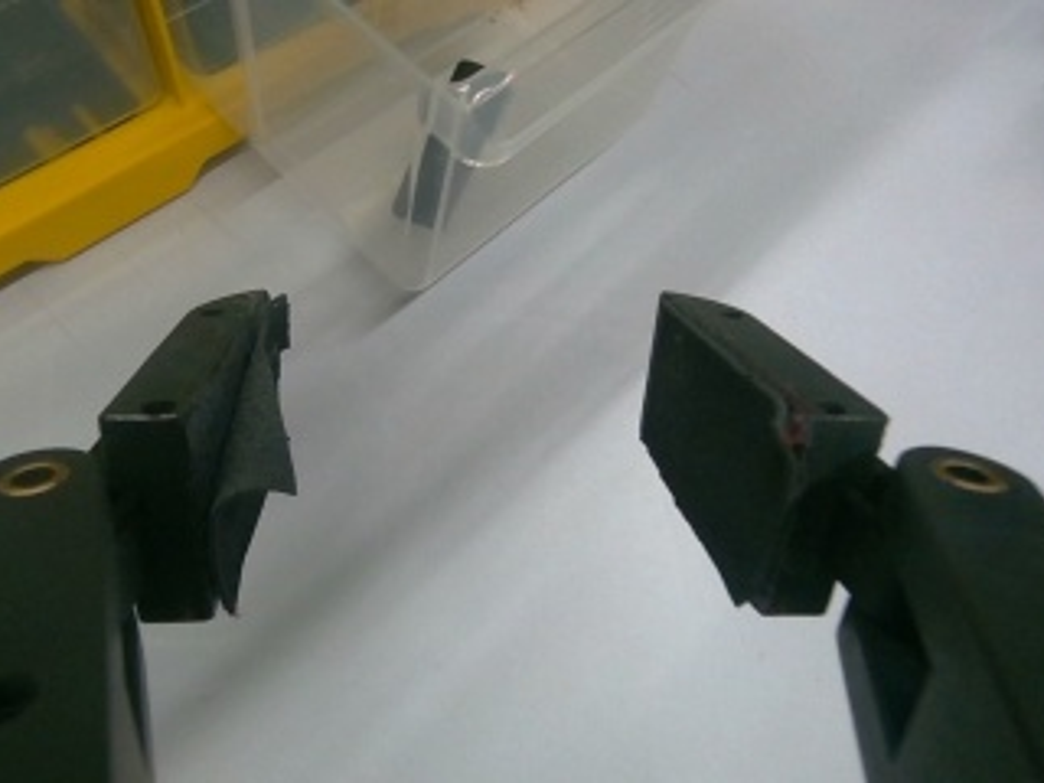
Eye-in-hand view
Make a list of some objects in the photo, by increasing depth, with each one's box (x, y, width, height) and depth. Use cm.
black plastic part: [98, 294, 199, 329]; 8.8 cm
black plastic part: [643, 294, 244, 319]; 10.1 cm
clear plastic bin: [225, 0, 476, 290]; 15.7 cm

